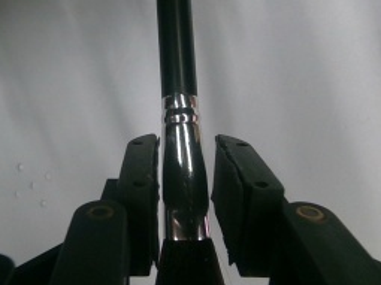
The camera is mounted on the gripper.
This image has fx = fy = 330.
> How far back from the lens is the shiny ferrule at <178, 148>?
93 millimetres
> How far apart, point to point, are pixel <289, 37> and pixel <366, 49>?
40 millimetres
> Range to pixel <305, 6>?
167 millimetres
> From the camera, how far is pixel <91, 15>?
157 millimetres
> Compute the depth of pixel <130, 64> in camera coordinates.
162 millimetres
